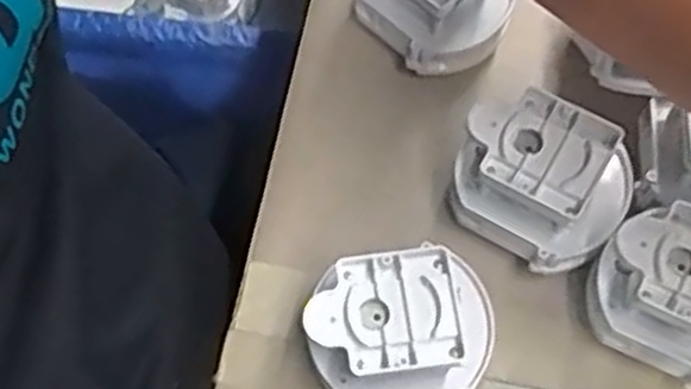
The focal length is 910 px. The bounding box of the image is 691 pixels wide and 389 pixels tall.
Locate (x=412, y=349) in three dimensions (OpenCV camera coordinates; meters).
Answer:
(0.024, 0.055, 0.326)

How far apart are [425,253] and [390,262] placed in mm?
13

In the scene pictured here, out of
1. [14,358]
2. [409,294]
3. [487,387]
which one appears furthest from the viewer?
[487,387]

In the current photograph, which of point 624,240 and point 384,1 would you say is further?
point 384,1

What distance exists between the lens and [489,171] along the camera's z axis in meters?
0.356

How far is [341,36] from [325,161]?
6.3cm

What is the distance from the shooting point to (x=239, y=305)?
1.253ft

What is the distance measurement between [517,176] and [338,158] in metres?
0.092

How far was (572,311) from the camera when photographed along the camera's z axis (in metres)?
0.379

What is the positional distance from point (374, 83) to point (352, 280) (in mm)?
123

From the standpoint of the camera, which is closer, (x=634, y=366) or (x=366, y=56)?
(x=634, y=366)

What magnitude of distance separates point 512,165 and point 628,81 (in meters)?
0.075

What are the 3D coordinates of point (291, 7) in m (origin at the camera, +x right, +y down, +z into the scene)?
(-0.043, -0.151, 0.742)

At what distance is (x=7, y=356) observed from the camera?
27.8cm

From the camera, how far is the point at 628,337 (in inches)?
13.95

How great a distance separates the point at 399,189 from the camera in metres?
0.405

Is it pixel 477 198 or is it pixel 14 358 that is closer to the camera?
pixel 14 358

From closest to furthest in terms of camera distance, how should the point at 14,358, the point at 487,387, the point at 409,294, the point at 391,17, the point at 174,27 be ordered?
the point at 14,358 → the point at 409,294 → the point at 487,387 → the point at 391,17 → the point at 174,27

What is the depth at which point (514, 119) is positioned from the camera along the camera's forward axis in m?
0.361

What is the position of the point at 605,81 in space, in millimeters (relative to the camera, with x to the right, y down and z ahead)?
(112, -48, 398)

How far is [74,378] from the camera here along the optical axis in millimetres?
301

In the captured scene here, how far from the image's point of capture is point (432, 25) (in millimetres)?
400

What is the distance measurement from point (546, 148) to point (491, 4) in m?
0.085
